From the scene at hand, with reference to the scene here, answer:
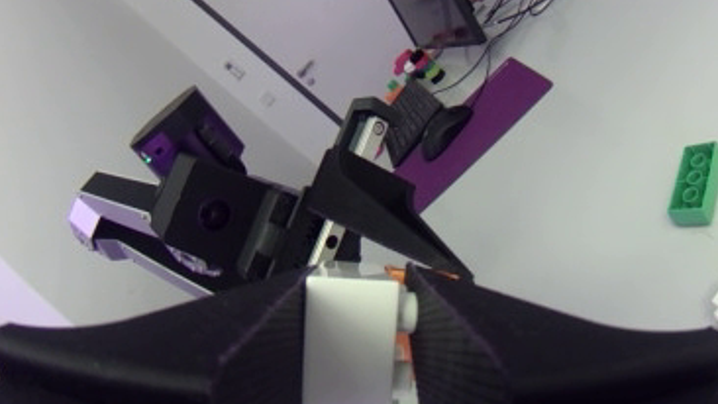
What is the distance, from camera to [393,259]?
668 mm

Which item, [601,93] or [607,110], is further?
[601,93]

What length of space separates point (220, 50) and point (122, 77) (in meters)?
0.76

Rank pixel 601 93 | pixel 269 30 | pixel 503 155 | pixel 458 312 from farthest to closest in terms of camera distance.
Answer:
pixel 269 30
pixel 503 155
pixel 601 93
pixel 458 312

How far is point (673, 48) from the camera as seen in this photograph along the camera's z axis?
385 mm

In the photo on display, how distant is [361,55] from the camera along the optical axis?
257.1cm

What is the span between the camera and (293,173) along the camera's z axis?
2656mm

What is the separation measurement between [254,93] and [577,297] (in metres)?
2.66

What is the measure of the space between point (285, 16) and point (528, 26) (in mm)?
2009

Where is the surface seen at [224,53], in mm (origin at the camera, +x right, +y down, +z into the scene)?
(-860, -926, 2641)

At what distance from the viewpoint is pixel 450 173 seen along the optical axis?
2.296ft

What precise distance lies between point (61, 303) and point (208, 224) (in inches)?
49.50

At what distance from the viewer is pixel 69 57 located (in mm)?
1795

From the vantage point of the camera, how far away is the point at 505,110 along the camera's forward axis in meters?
0.67

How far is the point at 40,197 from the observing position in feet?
4.12

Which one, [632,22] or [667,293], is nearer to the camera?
[667,293]

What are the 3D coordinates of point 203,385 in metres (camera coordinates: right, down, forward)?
(-0.017, 0.020, 0.044)

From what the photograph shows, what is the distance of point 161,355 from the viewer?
4.9cm

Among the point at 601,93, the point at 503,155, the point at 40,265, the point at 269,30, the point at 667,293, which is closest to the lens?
the point at 667,293

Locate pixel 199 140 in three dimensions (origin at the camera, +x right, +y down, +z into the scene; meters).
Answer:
(-0.091, -0.034, 0.241)

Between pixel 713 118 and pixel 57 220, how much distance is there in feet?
5.41

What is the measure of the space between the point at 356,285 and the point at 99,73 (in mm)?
2311

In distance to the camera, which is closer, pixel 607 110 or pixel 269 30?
pixel 607 110
